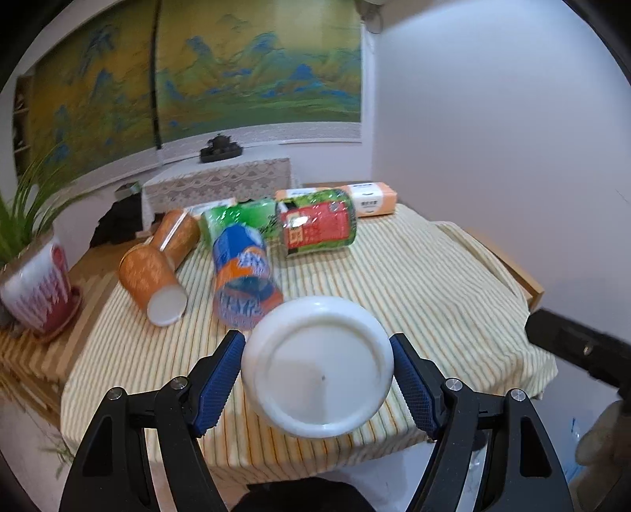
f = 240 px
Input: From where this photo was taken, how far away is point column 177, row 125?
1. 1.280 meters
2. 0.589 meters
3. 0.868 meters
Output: 1
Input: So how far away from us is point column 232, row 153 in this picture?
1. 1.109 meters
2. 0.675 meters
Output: 1
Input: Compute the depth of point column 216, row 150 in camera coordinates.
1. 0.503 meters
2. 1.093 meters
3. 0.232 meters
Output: 2
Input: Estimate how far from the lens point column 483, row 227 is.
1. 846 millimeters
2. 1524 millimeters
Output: 1
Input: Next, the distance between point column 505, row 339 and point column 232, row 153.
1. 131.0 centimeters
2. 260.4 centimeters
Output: 1
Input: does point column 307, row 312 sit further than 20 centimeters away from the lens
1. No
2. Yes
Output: 1
